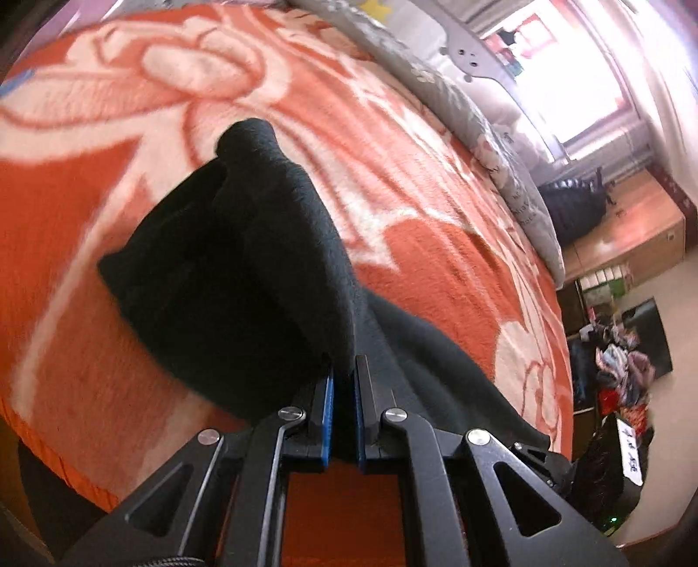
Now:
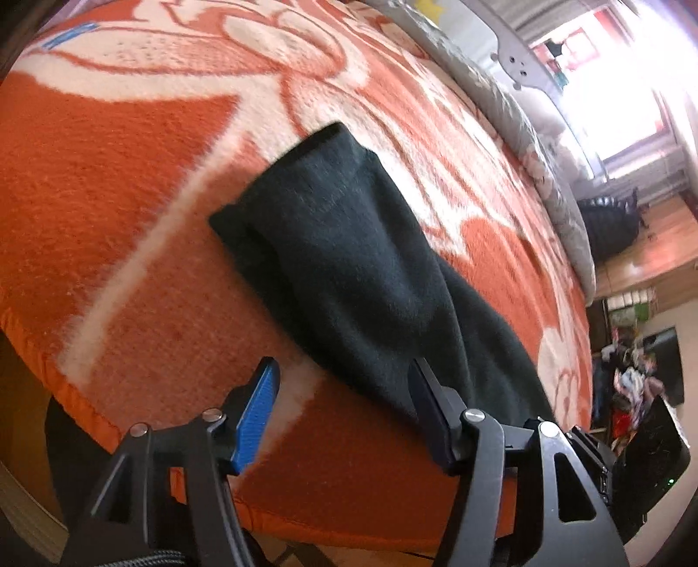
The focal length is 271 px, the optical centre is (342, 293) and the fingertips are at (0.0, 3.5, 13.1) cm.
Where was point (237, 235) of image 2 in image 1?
[122, 281]
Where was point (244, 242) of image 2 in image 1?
[127, 287]
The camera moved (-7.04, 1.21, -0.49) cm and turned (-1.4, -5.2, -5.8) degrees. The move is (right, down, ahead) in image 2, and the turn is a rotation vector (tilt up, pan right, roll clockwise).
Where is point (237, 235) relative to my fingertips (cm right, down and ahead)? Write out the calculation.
Same point in image 1: (122, 281)
Lens distortion: too large to triangulate
Estimated depth ≈ 14.7 cm
Right of the camera ≈ -6.1 cm
Down from the camera ≈ -3.4 cm
From the fingertips = (right, down, depth) - fingertips = (-6.1, -3.4, 14.7) - (0.0, 3.5, 13.1) = (-6.1, -6.9, 1.6) cm
Between the fingers? no
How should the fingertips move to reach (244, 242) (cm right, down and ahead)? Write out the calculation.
Same point in image 1: (127, 287)
Lens distortion: too large to triangulate
Estimated depth ≈ 14.8 cm
Right of the camera ≈ -5.7 cm
Down from the camera ≈ -3.0 cm
From the fingertips = (right, down, depth) - fingertips = (-5.7, -3.0, 14.8) - (0.0, 3.5, 13.1) = (-5.7, -6.5, 1.7) cm
Between the fingers? no
